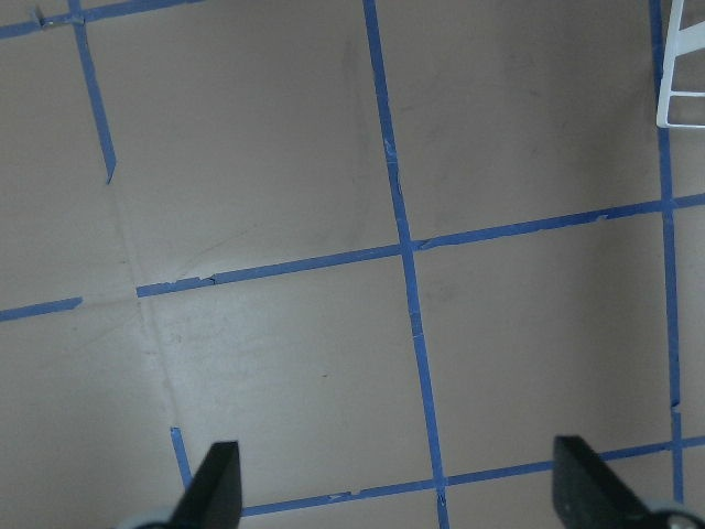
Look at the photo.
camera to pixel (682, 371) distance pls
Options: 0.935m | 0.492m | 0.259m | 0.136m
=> 0.492m
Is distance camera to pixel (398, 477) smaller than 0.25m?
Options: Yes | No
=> No
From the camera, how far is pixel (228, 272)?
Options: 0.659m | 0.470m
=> 0.470m
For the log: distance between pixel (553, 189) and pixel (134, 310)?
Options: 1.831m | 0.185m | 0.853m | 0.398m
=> 0.398m
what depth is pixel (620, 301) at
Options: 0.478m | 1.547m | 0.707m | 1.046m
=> 0.478m
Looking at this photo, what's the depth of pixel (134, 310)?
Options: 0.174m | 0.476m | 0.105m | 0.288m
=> 0.476m
